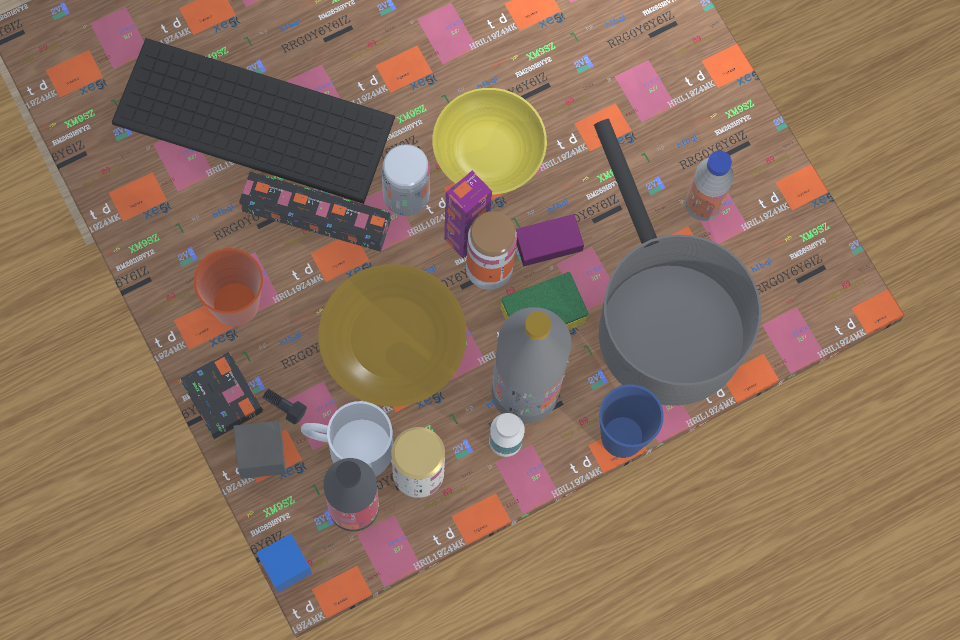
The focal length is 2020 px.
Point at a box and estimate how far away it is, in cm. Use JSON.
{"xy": [315, 211], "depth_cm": 266.0}
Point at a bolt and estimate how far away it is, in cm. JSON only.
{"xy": [286, 406], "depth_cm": 260.2}
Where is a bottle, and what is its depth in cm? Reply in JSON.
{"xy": [506, 434], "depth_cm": 253.0}
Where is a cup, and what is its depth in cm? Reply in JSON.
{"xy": [629, 420], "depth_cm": 262.6}
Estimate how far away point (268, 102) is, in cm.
272.4
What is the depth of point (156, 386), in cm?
359.8
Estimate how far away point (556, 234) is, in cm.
267.3
